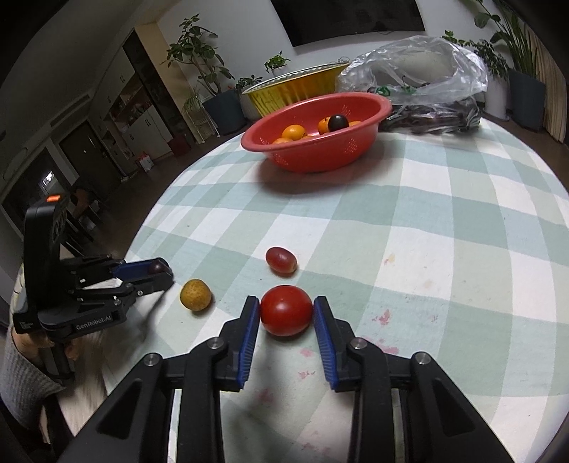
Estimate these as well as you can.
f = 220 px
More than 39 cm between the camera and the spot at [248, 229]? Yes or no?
No.
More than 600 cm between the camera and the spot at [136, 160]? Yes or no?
No.
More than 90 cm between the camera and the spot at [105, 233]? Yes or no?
Yes.
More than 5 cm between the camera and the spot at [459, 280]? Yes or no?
Yes.
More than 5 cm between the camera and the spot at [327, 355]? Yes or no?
Yes.
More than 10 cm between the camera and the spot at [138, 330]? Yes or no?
Yes.
